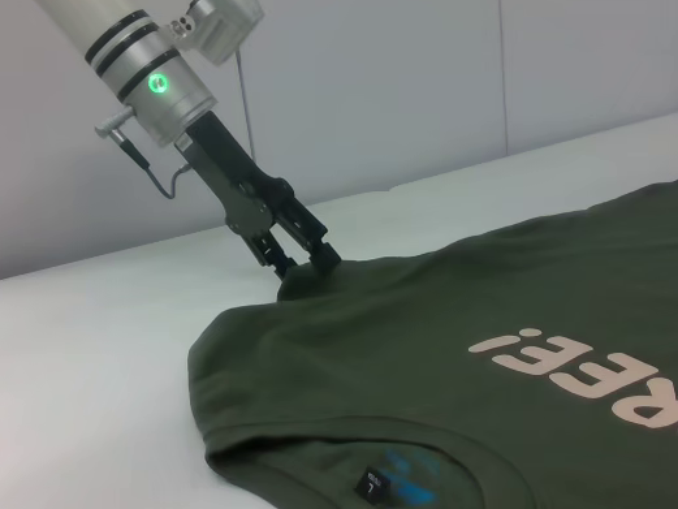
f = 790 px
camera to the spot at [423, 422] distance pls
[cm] about 39.8cm
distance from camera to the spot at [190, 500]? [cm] about 36.9cm
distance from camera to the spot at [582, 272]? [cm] about 59.9cm
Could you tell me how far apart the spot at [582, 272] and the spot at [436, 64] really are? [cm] about 51.8cm
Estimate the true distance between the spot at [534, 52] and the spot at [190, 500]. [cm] about 91.1cm
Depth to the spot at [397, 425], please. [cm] about 39.9cm
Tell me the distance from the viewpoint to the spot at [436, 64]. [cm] about 104.2cm
